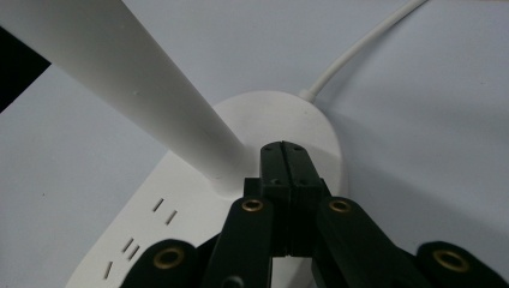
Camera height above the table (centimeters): 13.4
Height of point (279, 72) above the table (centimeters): 0.0
